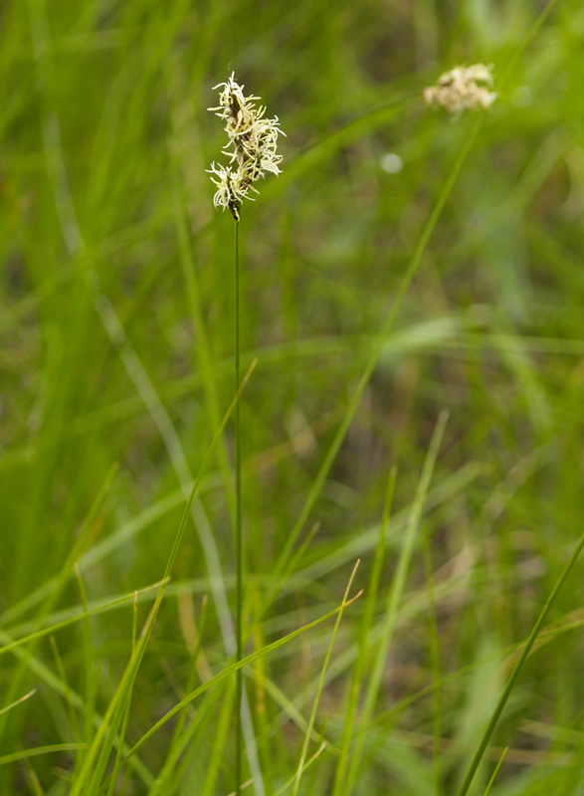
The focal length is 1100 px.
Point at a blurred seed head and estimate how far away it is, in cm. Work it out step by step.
Position in the image: (463, 90)
Edges: (425, 99), (491, 83)
Size in the image = √((491 - 425)² + (99 - 83)²) = 68 px
Physical size ≈ 1.3 cm
Depth = focal length · physical size / size in the image = 1100 · 1.3 / 68 = 21.0 cm
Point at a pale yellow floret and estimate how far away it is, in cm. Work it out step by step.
Position in the image: (244, 146)
Edges: (232, 74), (238, 219)
Size in the image = √((238 - 232)² + (219 - 74)²) = 145 px
Physical size ≈ 2.1 cm
Depth = focal length · physical size / size in the image = 1100 · 2.1 / 145 = 15.9 cm
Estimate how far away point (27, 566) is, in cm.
27.0
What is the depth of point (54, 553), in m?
0.271
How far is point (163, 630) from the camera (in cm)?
28.5
